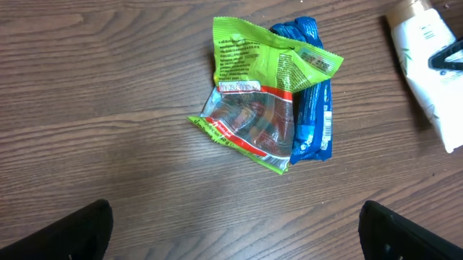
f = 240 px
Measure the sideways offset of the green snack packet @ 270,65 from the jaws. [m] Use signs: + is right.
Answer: 0.040
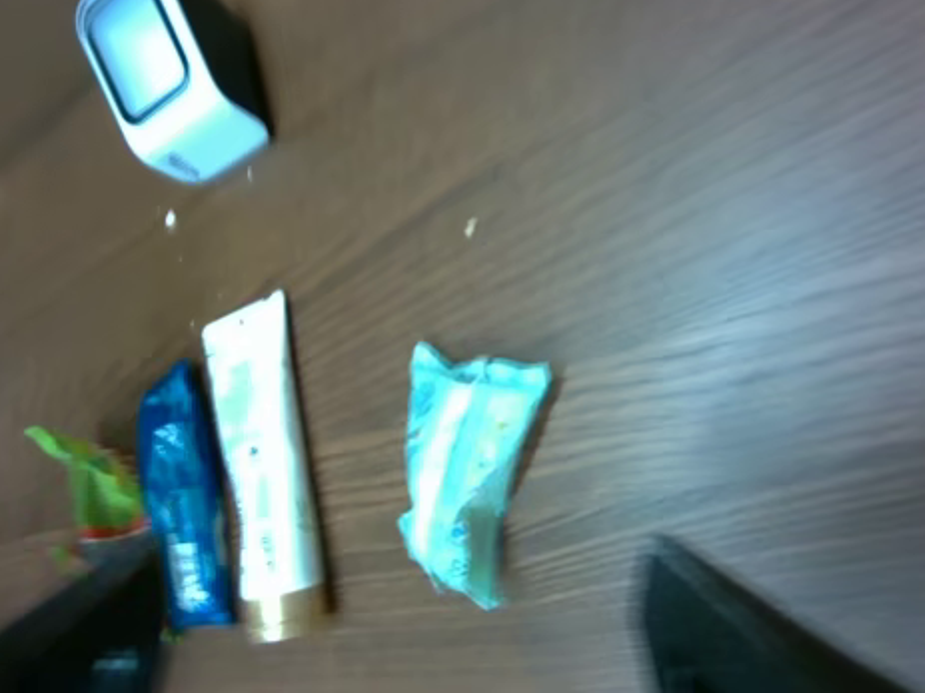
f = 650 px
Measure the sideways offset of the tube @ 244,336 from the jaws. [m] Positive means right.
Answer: -0.109
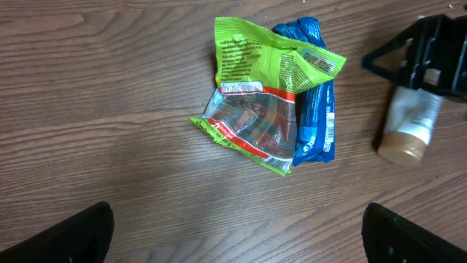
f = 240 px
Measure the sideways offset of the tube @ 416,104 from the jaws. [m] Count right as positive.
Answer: 0.235
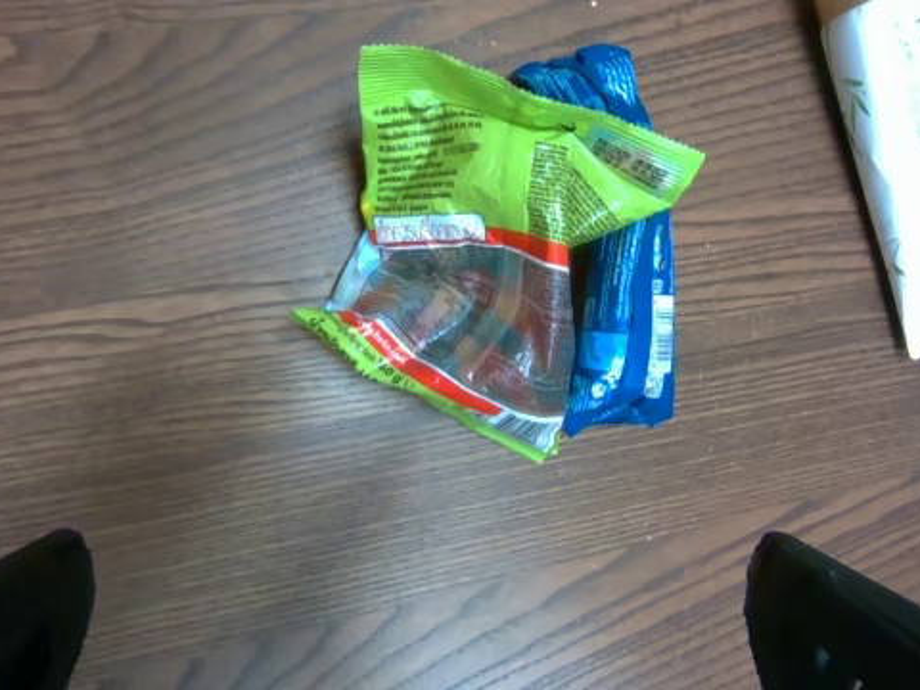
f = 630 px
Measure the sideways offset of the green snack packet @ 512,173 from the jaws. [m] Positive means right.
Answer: 0.040
